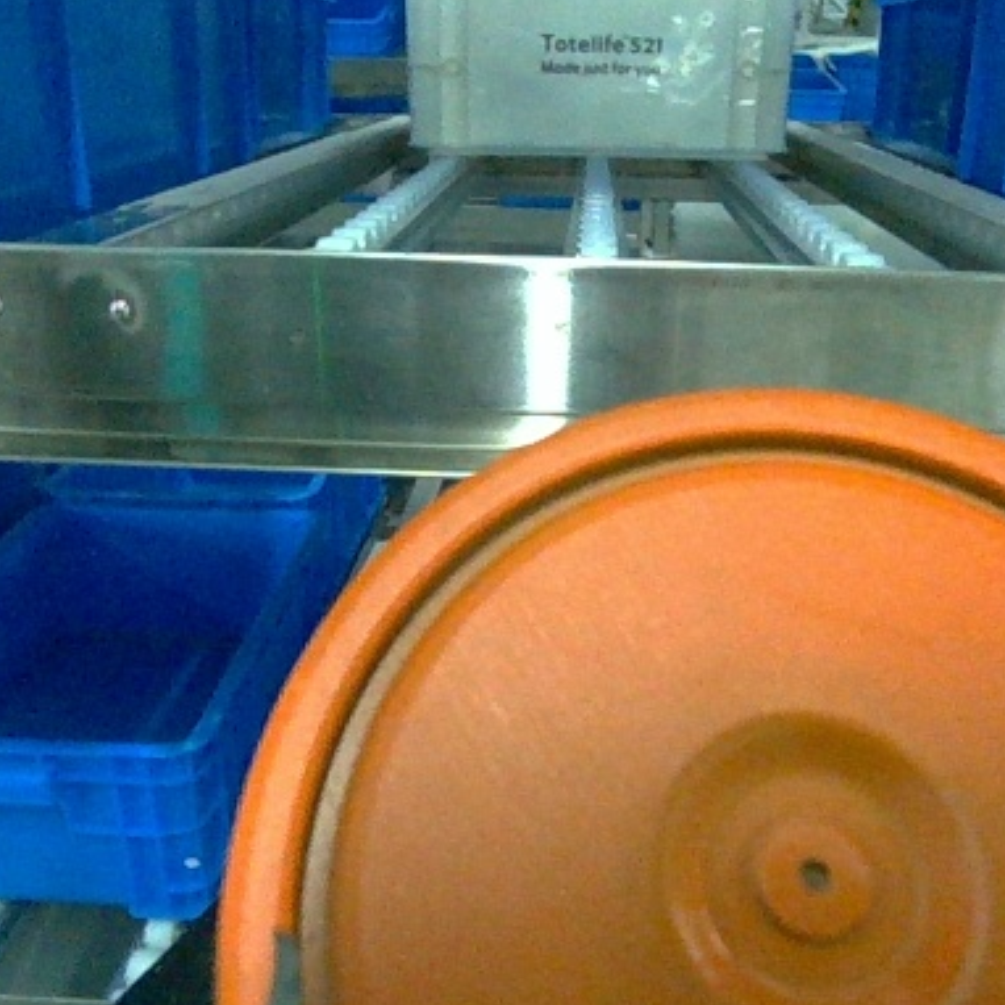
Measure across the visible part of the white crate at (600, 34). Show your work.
Actual size ≈ 37.0 cm
Edges: (408, 33), (792, 36)
Apparent size = √((792 − 408)² + (36 − 33)²) = 384 px
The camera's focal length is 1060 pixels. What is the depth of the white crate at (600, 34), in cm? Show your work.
Depth = focal length × actual size ÷ apparent size = 1060 × 37.0 ÷ 384 = 102.1 cm
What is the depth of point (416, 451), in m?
0.468
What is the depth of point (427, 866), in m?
0.107
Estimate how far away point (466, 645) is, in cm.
11.2
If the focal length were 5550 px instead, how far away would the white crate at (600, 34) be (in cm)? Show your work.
Depth = focal length × actual size ÷ apparent size = 5550 × 37.0 ÷ 384 = 534.8 cm
